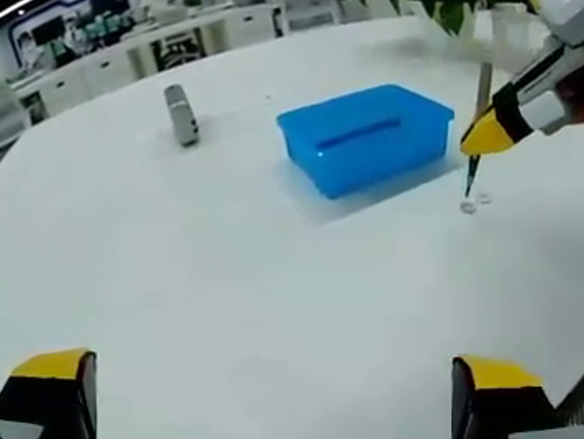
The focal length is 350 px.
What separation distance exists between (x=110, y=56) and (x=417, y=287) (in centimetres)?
266.8

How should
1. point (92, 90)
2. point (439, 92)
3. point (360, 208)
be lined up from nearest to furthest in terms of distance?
point (360, 208)
point (439, 92)
point (92, 90)

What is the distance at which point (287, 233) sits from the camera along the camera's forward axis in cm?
30.8

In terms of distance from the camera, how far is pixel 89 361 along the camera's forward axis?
8.9 centimetres

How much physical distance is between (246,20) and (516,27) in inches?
91.71

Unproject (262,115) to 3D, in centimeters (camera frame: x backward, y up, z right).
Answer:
(-52.6, 16.3, -4.6)

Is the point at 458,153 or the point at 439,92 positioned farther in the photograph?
the point at 439,92

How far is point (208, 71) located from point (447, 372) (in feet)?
2.86

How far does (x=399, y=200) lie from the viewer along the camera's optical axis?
1.039 feet

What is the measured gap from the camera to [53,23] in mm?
3733

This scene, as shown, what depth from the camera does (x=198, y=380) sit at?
0.684 feet

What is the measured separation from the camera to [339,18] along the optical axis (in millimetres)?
2556

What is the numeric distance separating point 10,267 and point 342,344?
1.314 ft

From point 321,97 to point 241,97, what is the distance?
0.16m

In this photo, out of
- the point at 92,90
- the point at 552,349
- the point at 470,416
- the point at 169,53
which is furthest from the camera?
the point at 169,53

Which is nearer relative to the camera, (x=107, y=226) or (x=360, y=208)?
(x=360, y=208)

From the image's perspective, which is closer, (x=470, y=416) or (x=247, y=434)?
(x=470, y=416)

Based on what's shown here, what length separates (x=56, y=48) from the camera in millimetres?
3901

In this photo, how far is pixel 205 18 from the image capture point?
242.7cm

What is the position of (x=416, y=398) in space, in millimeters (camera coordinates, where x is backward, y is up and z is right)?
(-177, -107, 74)

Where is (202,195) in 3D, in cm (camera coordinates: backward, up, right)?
(-37.8, 2.6, -10.1)

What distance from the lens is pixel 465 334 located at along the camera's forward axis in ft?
0.66

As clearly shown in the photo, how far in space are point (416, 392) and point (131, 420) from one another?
7.18 inches
